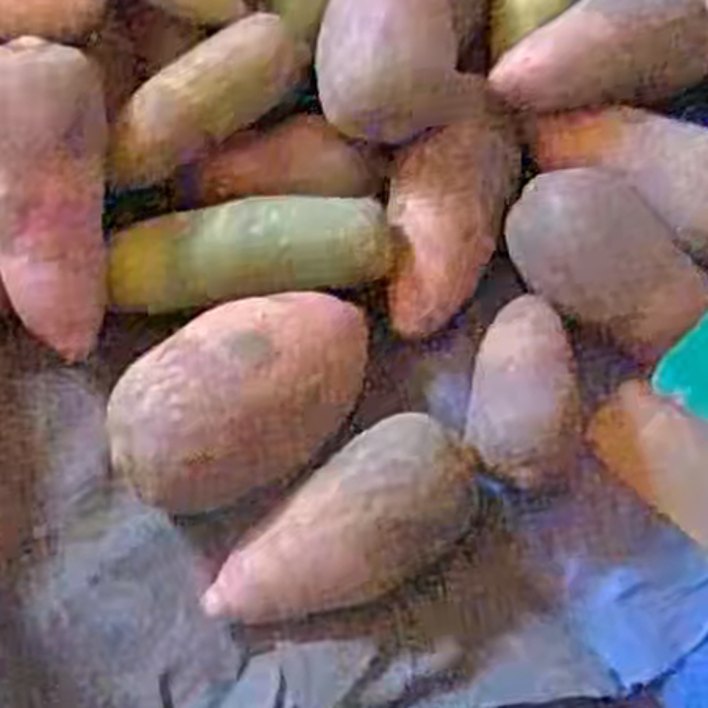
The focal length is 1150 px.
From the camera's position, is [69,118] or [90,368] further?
[90,368]

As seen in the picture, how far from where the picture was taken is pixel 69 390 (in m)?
0.662

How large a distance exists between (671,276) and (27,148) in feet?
1.178

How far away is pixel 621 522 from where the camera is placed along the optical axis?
2.143ft

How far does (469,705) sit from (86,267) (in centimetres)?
30.2

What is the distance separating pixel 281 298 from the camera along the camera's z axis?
647 mm

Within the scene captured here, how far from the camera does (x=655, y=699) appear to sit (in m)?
0.623

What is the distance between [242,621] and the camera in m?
0.618

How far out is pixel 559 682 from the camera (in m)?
0.615

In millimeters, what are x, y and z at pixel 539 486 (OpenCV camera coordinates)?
(98, 70, 639)

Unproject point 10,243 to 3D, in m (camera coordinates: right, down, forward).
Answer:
(-0.189, -0.060, 0.619)

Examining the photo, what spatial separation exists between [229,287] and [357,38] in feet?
0.517

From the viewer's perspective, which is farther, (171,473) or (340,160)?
(340,160)

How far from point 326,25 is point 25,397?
27.4 centimetres

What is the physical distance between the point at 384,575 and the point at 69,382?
0.210 metres

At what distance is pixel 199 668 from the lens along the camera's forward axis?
61.7 centimetres

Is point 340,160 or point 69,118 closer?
point 69,118

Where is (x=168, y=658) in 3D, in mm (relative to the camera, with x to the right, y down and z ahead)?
(-99, 161, 621)

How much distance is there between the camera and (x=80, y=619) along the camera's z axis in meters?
0.631

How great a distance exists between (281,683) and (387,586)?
2.90 inches

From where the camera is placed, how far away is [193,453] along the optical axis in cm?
59.4
